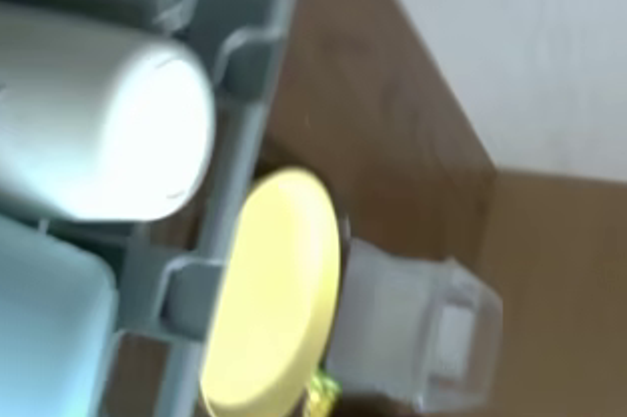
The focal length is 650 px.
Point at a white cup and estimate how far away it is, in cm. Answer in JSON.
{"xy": [87, 151], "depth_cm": 18.1}
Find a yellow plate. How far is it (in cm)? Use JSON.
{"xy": [275, 311], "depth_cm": 49.1}
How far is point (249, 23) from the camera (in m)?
0.27
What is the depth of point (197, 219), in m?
0.26
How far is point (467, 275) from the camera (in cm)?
63.2
